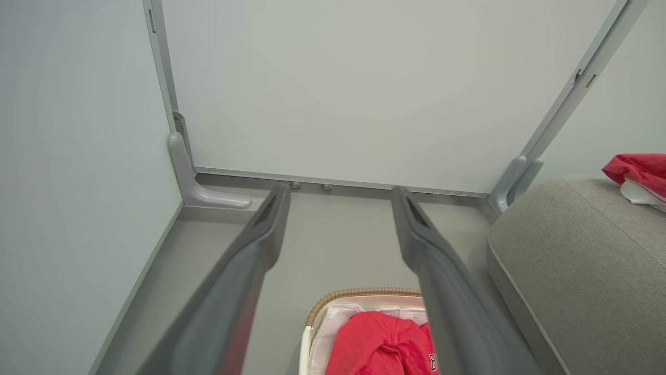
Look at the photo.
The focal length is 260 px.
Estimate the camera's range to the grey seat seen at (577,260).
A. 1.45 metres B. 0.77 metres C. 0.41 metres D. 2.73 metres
C. 0.41 metres
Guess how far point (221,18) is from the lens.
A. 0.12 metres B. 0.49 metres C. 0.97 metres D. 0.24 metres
B. 0.49 metres
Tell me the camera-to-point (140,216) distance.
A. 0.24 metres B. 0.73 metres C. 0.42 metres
C. 0.42 metres
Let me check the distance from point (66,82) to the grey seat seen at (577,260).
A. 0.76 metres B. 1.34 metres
A. 0.76 metres
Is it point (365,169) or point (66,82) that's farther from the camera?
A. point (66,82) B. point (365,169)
B. point (365,169)
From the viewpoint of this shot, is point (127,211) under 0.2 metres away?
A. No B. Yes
A. No
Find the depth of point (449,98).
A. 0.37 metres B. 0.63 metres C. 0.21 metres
B. 0.63 metres
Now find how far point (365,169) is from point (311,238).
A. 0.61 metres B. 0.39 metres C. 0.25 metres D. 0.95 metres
C. 0.25 metres
